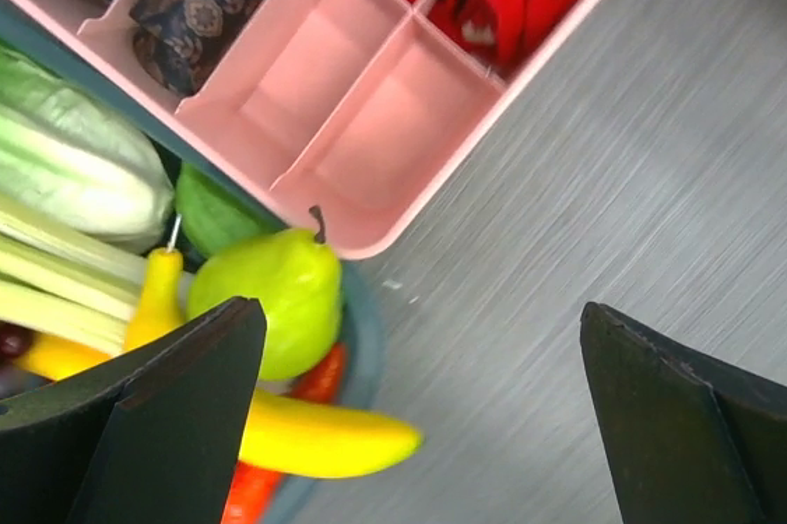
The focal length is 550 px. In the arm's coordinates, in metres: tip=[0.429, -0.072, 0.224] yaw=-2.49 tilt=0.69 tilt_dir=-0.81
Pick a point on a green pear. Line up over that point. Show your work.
Green pear: at (287, 268)
Going straight down, the gripper lands at: (453, 211)
Gap right in the image ≈ -0.068 m
Gap up in the image ≈ -0.010 m
Image right, in the arm's axes = (cos(yaw), sin(yaw)) = (cos(-2.49), sin(-2.49)) = (-0.795, -0.606)
Image up, in the arm's axes = (-sin(yaw), cos(yaw)) = (0.606, -0.795)
Move = gap right × image right + gap up × image up = -0.068 × (-0.795, -0.606) + (-0.010) × (0.606, -0.795) = (0.048, 0.049) m
New position = tip + move = (0.429, -0.072) + (0.048, 0.049) = (0.477, -0.023) m
Length of the move = √(0.048² + 0.049²) = 0.069 m
Lined up already (within 0.02 m)? 0.069 ≥ 0.02, so no
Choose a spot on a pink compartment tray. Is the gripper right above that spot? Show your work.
Pink compartment tray: at (343, 108)
Going straight down, the gripper lands at: (453, 211)
Gap right in the image ≈ -0.056 m
Gap up in the image ≈ 0.062 m
Image right, in the arm's axes = (cos(yaw), sin(yaw)) = (cos(-2.49), sin(-2.49)) = (-0.795, -0.606)
Image up, in the arm's axes = (-sin(yaw), cos(yaw)) = (0.606, -0.795)
Move = gap right × image right + gap up × image up = -0.056 × (-0.795, -0.606) + 0.062 × (0.606, -0.795) = (0.082, -0.015) m
New position = tip + move = (0.429, -0.072) + (0.082, -0.015) = (0.511, -0.087) m
Length of the move = √(0.082² + (-0.015)²) = 0.083 m
Lined up (within 0.02 m)? 0.083 ≥ 0.02, so no
